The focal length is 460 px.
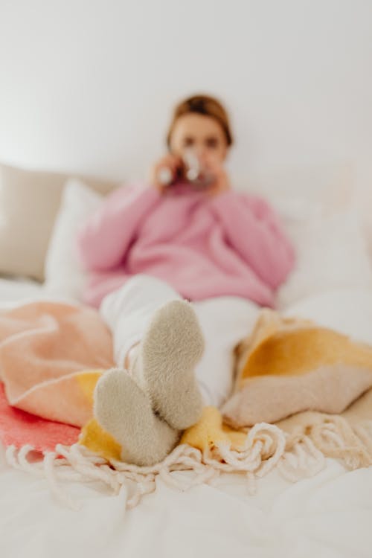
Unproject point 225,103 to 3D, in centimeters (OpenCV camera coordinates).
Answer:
(12, -55, 145)

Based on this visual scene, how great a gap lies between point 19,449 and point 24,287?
24.8 inches

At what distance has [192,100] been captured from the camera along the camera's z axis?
1275 millimetres

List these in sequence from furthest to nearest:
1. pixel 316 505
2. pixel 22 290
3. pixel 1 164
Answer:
1. pixel 1 164
2. pixel 22 290
3. pixel 316 505

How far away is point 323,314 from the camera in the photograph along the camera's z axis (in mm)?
827

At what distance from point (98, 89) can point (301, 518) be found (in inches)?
56.1

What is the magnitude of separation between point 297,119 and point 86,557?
1352mm

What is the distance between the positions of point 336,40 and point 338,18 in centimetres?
6

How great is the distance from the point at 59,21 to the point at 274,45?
68 cm

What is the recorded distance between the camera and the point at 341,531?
0.38 m

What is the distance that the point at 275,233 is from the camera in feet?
3.72

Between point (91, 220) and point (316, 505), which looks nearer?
point (316, 505)

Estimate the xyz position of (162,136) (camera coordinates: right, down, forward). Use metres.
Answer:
(-0.08, -0.47, 1.50)

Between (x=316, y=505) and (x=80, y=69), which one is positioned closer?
(x=316, y=505)

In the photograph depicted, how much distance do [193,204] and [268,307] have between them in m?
0.33

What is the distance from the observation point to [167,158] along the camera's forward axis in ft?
3.73

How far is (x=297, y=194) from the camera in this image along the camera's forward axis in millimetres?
1434

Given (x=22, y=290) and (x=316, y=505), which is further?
(x=22, y=290)

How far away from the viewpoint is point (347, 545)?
0.36 m

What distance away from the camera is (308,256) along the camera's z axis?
3.64 feet

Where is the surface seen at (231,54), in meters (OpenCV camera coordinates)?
(0.14, -0.70, 1.42)

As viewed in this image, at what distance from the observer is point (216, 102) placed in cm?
130

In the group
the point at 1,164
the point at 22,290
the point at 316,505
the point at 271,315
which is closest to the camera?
the point at 316,505
